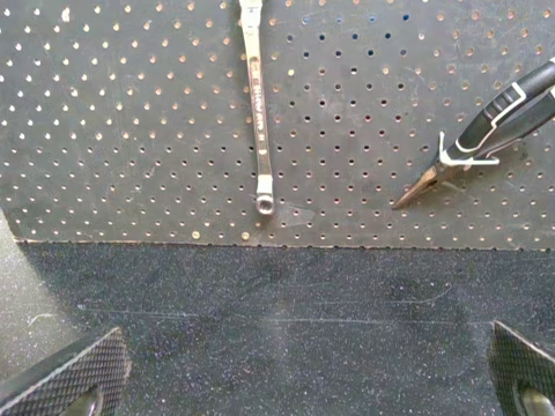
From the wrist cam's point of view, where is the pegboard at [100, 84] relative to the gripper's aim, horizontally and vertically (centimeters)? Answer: Left 19.3 centimeters; up 2.5 centimeters.
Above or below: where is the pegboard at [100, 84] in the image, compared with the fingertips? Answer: Above.
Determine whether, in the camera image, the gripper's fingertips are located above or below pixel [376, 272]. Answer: Below.
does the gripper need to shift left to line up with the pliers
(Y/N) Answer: N.
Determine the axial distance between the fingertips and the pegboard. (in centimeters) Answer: About 26.2 centimeters.
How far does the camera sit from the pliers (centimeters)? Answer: About 28.8 centimeters.
